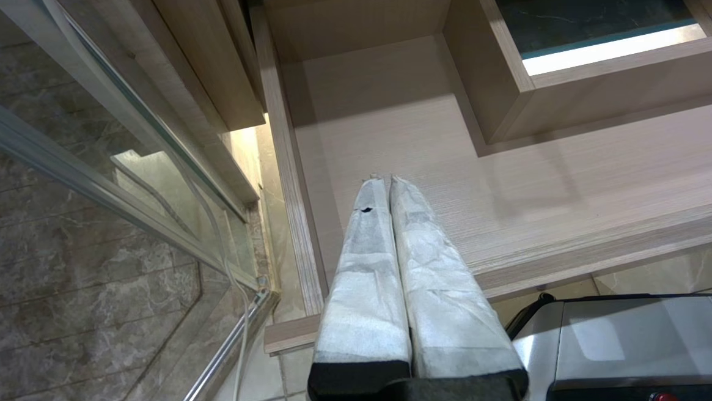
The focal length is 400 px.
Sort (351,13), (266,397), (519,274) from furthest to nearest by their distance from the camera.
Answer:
(266,397)
(351,13)
(519,274)

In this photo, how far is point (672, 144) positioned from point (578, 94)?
193mm

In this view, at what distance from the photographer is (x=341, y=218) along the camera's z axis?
19.84 inches

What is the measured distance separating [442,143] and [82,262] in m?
0.688

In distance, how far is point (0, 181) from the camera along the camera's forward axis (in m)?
0.811

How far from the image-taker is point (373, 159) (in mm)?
538

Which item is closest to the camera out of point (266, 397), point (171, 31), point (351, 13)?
point (171, 31)

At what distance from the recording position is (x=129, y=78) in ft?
1.206

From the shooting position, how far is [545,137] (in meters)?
0.547

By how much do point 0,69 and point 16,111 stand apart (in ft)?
0.076

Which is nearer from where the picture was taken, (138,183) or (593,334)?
(138,183)

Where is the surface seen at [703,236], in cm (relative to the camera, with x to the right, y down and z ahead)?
(24.9, 2.6, 28.5)

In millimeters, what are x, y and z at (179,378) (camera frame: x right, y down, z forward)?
(-296, 298, 652)

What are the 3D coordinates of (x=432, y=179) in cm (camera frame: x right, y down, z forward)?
(10.0, -2.7, 52.8)

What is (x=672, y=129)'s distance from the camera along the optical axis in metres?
0.553

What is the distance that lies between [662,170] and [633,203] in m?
0.068

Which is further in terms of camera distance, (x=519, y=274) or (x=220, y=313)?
(x=220, y=313)

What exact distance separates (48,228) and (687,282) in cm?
121.7

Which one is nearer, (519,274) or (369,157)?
(519,274)

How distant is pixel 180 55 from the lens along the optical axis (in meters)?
0.442

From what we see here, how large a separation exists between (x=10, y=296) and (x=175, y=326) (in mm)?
321

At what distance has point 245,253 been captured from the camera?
2.230 feet

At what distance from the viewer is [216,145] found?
55.5 centimetres
